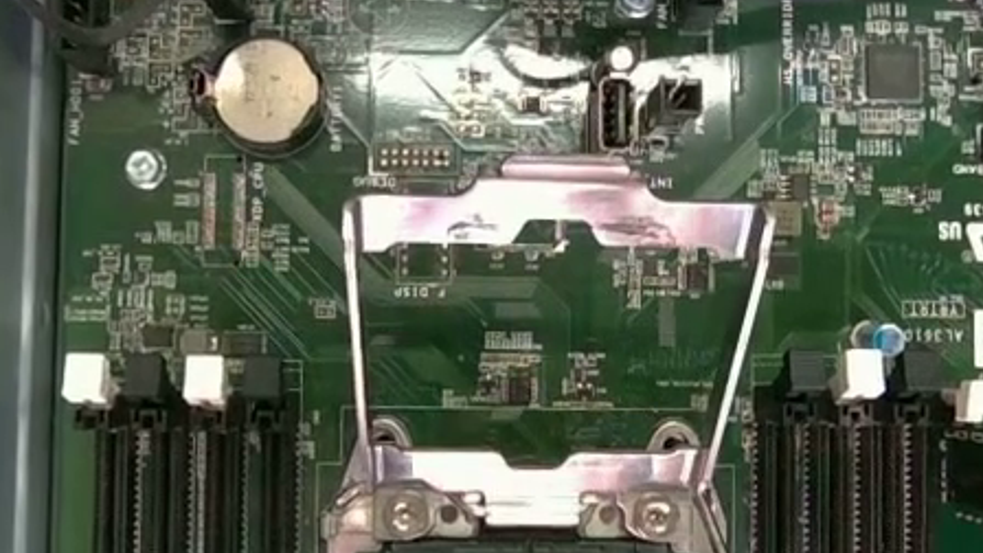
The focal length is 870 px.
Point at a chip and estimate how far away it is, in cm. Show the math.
Location: (889, 62)
Endpoints: (894, 42), (894, 102)
Span in the image = 102 − 42 = 60 px
Actual span ≈ 1.2 cm
Distance from the camera = focal length × actual span / span in the image = 870 × 1.2 / 60 = 17.4 cm
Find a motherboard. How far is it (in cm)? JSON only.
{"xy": [948, 477], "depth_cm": 15.8}
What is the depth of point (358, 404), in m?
0.151
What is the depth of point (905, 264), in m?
0.170
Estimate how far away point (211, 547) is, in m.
0.162
